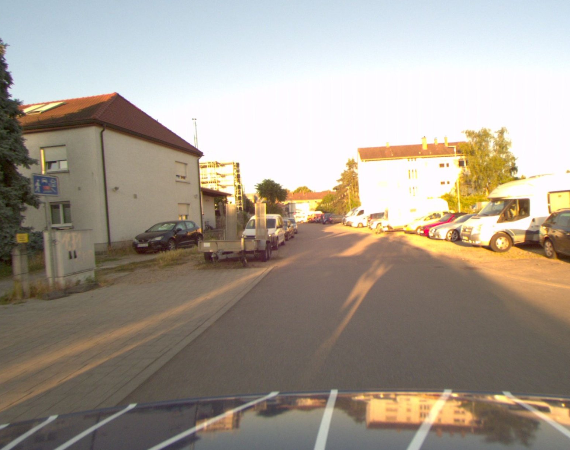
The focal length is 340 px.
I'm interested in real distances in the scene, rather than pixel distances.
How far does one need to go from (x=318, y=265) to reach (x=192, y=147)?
51.9 ft

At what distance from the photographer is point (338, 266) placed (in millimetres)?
10944

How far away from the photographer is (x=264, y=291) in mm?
7986

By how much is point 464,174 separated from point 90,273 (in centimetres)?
4438

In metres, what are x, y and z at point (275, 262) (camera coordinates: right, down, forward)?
(-0.26, 1.46, 13.36)

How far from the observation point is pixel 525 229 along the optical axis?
10543 mm

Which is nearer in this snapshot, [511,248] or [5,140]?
[511,248]

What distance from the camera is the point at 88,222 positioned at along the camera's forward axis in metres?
16.8

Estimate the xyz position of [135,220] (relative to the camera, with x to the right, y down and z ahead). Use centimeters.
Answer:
(-740, -25, 1860)

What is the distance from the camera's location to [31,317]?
7264 mm

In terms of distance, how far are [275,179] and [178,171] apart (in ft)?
68.2

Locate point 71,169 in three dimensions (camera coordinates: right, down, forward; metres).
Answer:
(-9.47, -2.52, 16.95)

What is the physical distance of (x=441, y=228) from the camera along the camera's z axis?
52.9ft

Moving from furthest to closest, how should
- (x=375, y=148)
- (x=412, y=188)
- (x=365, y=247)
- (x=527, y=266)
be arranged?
(x=375, y=148)
(x=412, y=188)
(x=365, y=247)
(x=527, y=266)

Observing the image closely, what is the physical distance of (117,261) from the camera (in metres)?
15.0

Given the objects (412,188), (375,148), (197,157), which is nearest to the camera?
(197,157)

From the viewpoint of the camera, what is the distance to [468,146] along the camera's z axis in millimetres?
41054

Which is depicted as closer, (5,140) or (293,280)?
(293,280)

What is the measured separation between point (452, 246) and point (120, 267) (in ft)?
44.1

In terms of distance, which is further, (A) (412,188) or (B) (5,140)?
(A) (412,188)

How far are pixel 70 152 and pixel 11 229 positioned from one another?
5.12 meters

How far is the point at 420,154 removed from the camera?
49967 millimetres

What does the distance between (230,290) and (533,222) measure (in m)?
10.3
